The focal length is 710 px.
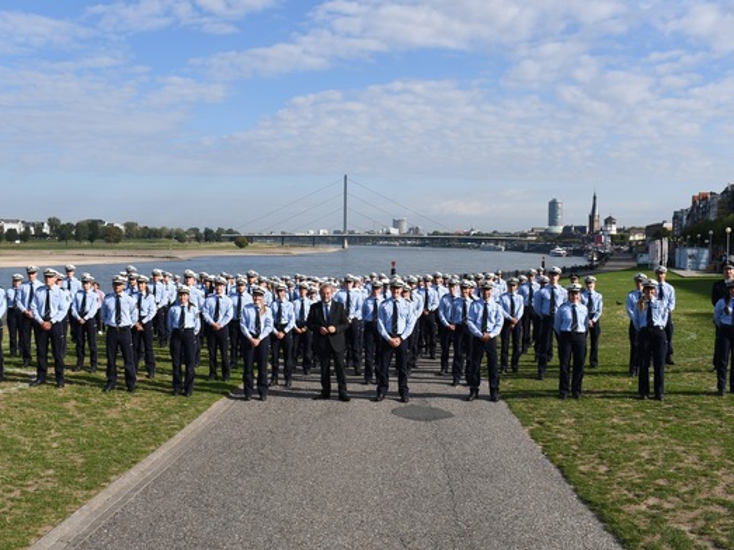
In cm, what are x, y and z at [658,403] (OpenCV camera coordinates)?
(505, 222, 1241)

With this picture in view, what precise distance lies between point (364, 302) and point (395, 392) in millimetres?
2346

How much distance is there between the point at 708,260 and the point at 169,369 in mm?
68080

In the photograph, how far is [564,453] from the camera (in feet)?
30.8

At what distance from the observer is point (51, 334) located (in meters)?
13.9

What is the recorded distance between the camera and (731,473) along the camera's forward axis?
8549 millimetres

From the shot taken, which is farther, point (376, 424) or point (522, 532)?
point (376, 424)

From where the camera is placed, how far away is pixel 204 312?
14.6 m

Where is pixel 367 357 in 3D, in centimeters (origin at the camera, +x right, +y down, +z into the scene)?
(0, 173, 1491)

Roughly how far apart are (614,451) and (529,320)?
8844mm

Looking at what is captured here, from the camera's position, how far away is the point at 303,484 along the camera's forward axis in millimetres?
8116

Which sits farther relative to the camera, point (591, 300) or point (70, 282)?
point (70, 282)

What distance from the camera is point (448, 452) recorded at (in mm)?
9517

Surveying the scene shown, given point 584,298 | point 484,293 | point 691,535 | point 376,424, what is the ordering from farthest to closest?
point 584,298, point 484,293, point 376,424, point 691,535

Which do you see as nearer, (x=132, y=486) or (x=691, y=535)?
(x=691, y=535)

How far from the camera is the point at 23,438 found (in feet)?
32.0

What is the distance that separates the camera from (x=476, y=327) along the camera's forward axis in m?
13.1

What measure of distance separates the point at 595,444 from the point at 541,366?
215 inches

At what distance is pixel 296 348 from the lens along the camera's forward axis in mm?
17241

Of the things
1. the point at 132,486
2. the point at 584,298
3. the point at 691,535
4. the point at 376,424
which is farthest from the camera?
the point at 584,298

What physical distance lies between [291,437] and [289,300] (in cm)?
578

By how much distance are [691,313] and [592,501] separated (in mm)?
23229

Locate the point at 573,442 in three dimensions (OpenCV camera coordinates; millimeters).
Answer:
(2867, 2334, 9948)
